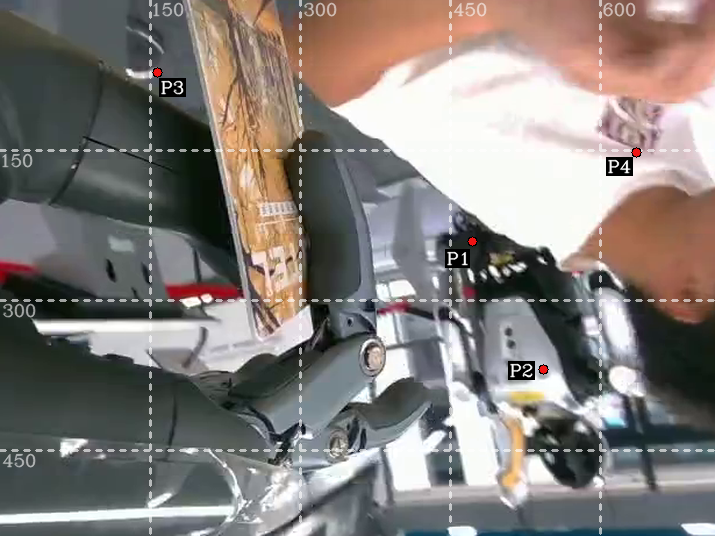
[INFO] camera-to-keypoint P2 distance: 5.2 ft.
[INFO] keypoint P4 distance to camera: 2.0 ft.
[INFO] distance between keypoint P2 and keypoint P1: 1.7 ft.
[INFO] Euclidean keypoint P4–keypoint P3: 6.0 ft.
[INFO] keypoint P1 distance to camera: 6.1 ft.
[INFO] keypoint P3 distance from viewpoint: 6.3 ft.
